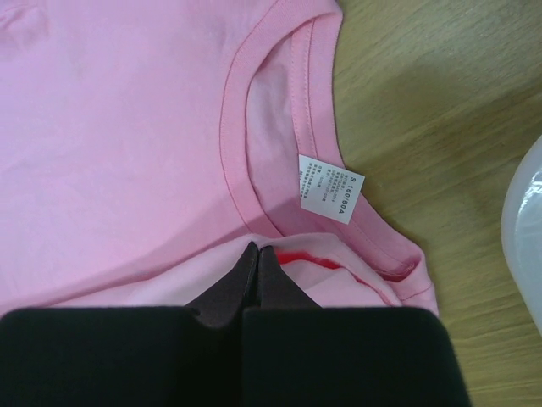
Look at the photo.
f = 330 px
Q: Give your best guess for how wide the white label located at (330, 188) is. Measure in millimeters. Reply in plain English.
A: Measured across, the white label located at (330, 188) comes to 38mm.
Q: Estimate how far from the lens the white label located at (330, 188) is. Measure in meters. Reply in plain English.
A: The white label located at (330, 188) is at a depth of 0.210m.
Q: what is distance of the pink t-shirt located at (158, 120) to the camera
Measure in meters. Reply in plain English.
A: The pink t-shirt located at (158, 120) appears at a camera distance of 0.241m.
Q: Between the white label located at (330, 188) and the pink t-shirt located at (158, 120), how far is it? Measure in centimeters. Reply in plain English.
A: Between the pink t-shirt located at (158, 120) and the white label located at (330, 188), the distance is 13.3cm.
